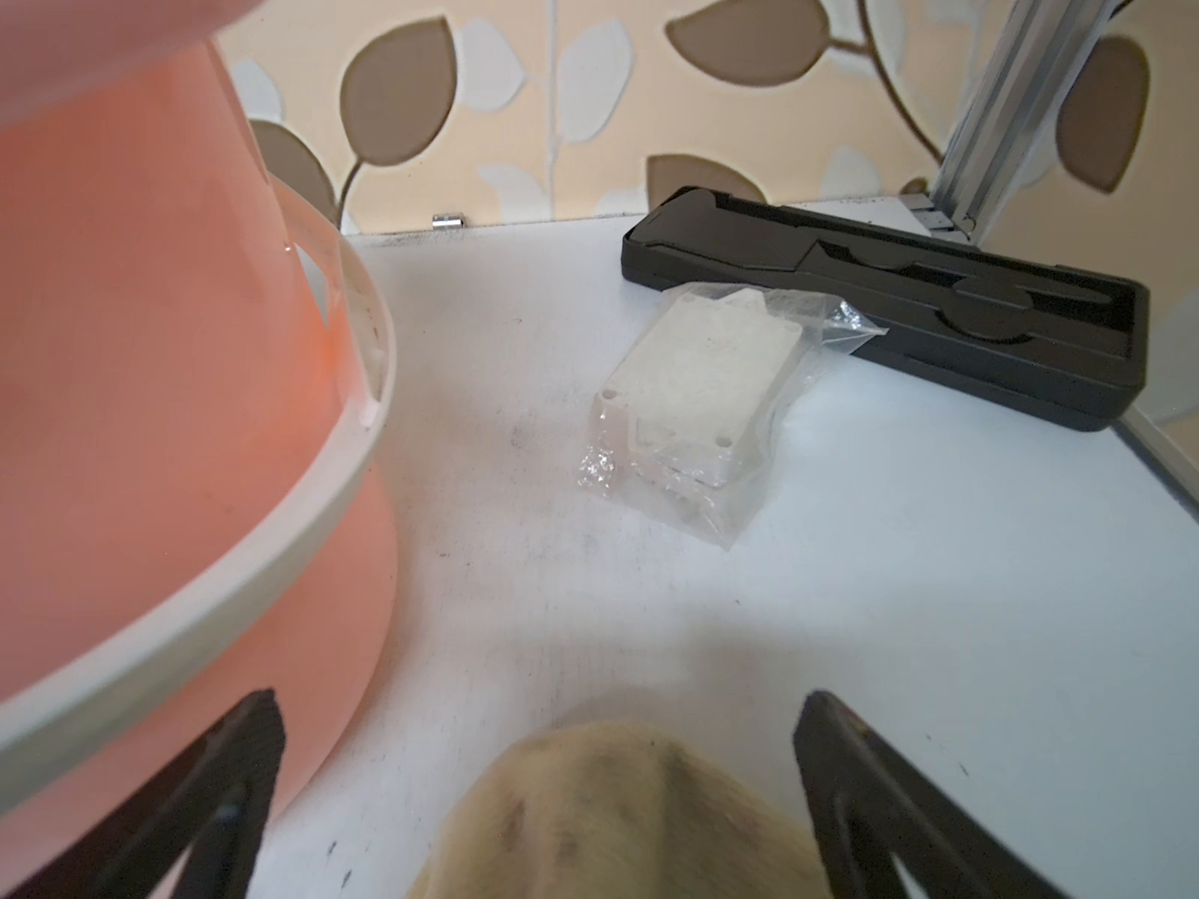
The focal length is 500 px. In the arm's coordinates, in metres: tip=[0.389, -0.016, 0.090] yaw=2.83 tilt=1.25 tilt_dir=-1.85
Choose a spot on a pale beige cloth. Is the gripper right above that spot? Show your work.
Pale beige cloth: at (599, 810)
Where the gripper would land: (551, 794)
Error right in the picture: about 0.013 m
Error up in the picture: about -0.003 m
Picture right, in the arm's axes = (cos(yaw), sin(yaw)) = (cos(2.83), sin(2.83)) = (-0.952, 0.307)
Picture up, in the arm's axes = (-sin(yaw), cos(yaw)) = (-0.307, -0.952)
Move = error right * picture right + error up * picture up = 0.013 * (-0.952, 0.307) + (-0.003) * (-0.307, -0.952) = (-0.011, 0.007) m
Goal = tip + move = (0.389, -0.016) + (-0.011, 0.007) = (0.378, -0.009) m
Distance to move = sqrt((-0.011)^2 + 0.007^2) = 0.013 m
Lined up (within 0.02 m)? 0.013 < 0.02, so yes
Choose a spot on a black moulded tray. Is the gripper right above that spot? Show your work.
Black moulded tray: at (1024, 335)
Where the gripper would land: (551, 794)
Error right in the picture: about 0.226 m
Error up in the picture: about 0.173 m
Picture right, in the arm's axes = (cos(yaw), sin(yaw)) = (cos(2.83), sin(2.83)) = (-0.952, 0.307)
Picture up, in the arm's axes = (-sin(yaw), cos(yaw)) = (-0.307, -0.952)
Move = error right * picture right + error up * picture up = 0.226 * (-0.952, 0.307) + 0.173 * (-0.307, -0.952) = (-0.268, -0.095) m
Goal = tip + move = (0.389, -0.016) + (-0.268, -0.095) = (0.121, -0.111) m
Distance to move = sqrt((-0.268)^2 + (-0.095)^2) = 0.284 m
Lined up (within 0.02 m)? 0.284 >= 0.02, so no
